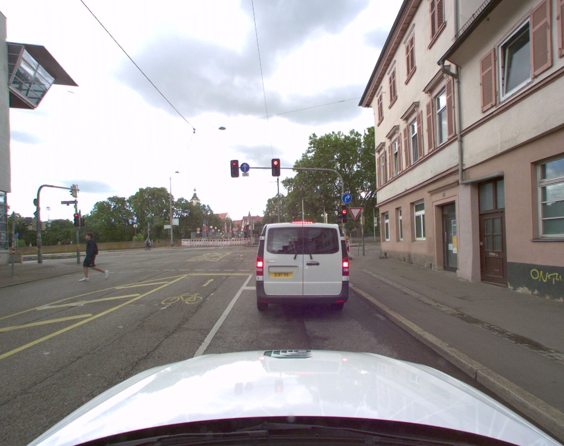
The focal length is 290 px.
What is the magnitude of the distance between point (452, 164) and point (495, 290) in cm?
463

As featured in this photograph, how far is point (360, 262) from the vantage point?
15.3 meters

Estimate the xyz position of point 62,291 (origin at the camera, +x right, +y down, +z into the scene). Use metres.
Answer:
(-6.80, 2.11, 8.89)

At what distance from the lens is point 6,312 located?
20.8ft

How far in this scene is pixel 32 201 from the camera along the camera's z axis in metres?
21.1

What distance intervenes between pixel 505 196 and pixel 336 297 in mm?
5705

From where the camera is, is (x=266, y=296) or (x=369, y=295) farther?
(x=369, y=295)

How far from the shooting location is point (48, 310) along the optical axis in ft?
20.6

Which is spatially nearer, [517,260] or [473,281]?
[517,260]

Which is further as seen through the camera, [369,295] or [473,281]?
[473,281]

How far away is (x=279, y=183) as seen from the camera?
153 ft

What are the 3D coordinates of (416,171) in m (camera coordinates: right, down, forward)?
(6.06, -2.27, 13.15)

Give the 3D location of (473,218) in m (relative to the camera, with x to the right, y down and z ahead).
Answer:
(5.97, -0.12, 9.02)

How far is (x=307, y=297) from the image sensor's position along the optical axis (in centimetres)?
539

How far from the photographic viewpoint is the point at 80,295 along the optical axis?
799cm

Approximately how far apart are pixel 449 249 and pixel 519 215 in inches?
155

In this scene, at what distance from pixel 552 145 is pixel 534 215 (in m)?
1.55

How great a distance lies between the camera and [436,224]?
37.1 feet

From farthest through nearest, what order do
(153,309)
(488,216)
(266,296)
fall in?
(488,216) → (153,309) → (266,296)

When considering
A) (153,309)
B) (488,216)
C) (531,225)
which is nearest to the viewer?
(153,309)

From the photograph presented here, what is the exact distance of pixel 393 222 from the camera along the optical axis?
53.9ft

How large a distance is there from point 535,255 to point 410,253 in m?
7.28

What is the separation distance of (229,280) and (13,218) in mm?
11263
